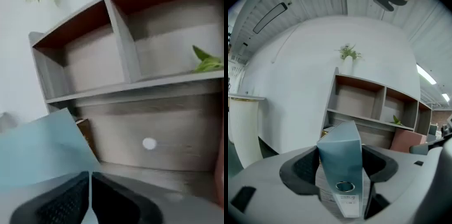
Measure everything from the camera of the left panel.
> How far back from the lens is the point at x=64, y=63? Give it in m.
About 0.478 meters.
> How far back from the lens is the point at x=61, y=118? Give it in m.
About 0.280 meters.
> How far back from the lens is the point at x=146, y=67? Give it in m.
About 0.366 meters.
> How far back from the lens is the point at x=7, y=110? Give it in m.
About 0.918 meters.
